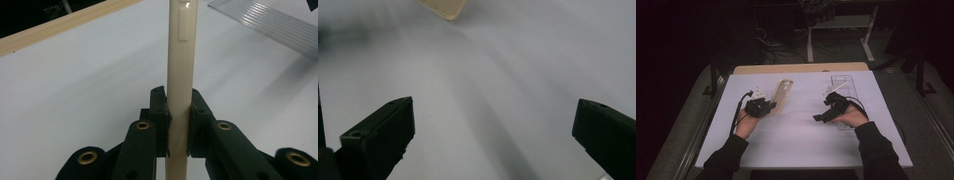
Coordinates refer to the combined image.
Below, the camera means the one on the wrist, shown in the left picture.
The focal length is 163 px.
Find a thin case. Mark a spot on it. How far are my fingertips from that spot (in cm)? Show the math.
Where the fingertips would meet: at (172, 100), depth ≈ 11.4 cm
Thin case: at (181, 56), depth ≈ 7.8 cm
Ahead = object depth − fingertip depth = 7.8 − 11.4 = -3.6 cm
Right of the fingertips ≈ 0.1 cm
Down from the fingertips ≈ -2.3 cm
Straight-line distance = √(ahead² + right² + down²) = √((-3.6)² + 0.1² + (-2.3)²) = 4.3 cm
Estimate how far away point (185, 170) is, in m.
0.092
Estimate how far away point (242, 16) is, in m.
0.325
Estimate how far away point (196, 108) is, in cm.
8.2
